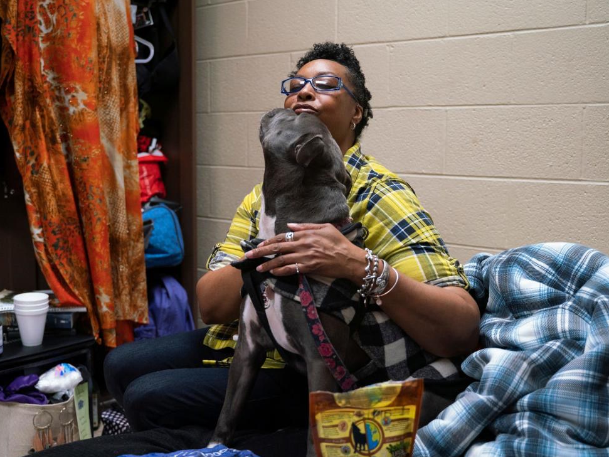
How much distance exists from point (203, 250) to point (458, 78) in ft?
4.99

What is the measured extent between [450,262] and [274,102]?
1593 millimetres

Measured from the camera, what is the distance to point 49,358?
95.2 inches

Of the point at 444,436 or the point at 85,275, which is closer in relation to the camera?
the point at 444,436

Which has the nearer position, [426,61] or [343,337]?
[343,337]

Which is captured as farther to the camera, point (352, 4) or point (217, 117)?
point (217, 117)

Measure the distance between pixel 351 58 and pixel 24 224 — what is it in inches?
65.9

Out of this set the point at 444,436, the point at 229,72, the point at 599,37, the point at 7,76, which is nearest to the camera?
the point at 444,436

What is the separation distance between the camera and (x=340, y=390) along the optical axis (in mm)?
1360

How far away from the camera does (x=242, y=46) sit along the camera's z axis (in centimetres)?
306

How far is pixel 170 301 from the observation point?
3057 mm

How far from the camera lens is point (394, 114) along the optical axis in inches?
101

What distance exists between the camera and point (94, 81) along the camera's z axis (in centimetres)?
259

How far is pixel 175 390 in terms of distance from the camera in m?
1.69

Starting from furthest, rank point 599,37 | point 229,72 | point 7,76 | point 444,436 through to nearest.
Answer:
point 229,72, point 7,76, point 599,37, point 444,436

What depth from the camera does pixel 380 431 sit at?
3.82 feet

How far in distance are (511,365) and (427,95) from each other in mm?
1307

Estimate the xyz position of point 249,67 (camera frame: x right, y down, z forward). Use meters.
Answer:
(-0.25, -0.72, 3.04)

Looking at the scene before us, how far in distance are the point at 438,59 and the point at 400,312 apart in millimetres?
1318

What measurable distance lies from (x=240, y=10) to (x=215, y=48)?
0.23 m

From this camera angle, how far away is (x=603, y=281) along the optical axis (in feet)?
4.76

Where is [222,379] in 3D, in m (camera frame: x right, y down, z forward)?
(-0.21, 0.39, 1.75)

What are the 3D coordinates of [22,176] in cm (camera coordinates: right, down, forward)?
(-107, -20, 254)
